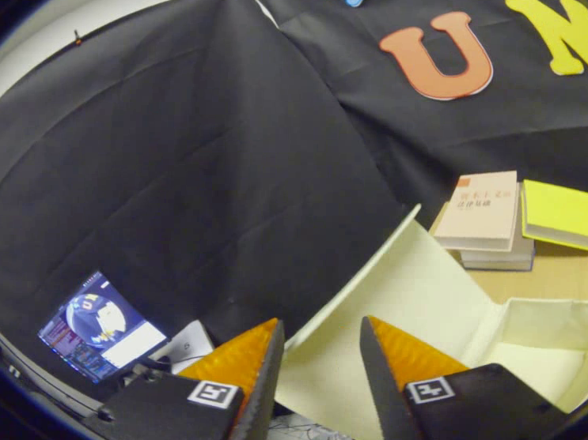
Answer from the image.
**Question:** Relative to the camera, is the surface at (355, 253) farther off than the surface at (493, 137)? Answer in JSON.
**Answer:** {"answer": true}

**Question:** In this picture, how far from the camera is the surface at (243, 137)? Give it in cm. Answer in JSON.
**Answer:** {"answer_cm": 78.2}

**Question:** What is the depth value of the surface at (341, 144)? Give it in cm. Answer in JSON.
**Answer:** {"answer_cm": 89.2}

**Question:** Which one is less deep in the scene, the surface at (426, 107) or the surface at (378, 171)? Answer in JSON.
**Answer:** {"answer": "surface at (426, 107)"}

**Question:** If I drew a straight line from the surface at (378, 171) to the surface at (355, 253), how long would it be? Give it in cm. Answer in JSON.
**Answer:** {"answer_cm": 39.2}

